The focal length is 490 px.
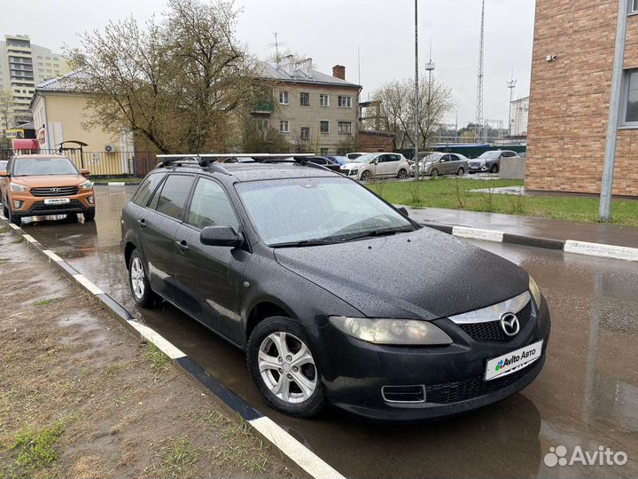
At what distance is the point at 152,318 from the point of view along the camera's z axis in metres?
5.14

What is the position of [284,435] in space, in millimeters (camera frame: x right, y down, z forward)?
(-194, 1116, 2773)

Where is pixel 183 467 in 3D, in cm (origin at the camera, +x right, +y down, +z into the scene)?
(-73, 123, 263)

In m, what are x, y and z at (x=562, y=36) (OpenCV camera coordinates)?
(7.42, -6.18, 14.88)

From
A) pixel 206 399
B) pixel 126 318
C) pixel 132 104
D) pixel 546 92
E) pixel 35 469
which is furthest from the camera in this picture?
pixel 132 104

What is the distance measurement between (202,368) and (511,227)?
8.05 metres

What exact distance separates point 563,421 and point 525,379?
381mm

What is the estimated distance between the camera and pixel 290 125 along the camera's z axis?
5234 centimetres

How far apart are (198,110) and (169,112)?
1.50 m

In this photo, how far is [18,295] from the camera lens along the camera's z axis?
20.0 ft

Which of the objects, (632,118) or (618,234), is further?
(632,118)

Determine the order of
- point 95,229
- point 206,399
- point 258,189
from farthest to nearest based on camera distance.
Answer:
point 95,229, point 258,189, point 206,399

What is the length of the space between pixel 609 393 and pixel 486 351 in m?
1.33

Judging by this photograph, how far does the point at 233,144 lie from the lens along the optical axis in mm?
32250

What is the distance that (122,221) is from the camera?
5922mm

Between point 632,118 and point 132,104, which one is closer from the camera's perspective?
point 632,118

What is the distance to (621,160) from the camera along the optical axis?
45.4ft

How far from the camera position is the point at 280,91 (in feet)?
161

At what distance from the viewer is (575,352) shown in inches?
159

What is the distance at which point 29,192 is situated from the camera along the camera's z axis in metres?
11.6

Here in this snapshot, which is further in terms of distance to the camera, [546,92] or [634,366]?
[546,92]

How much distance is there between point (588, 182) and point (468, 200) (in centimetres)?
357

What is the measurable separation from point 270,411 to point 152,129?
25.7m
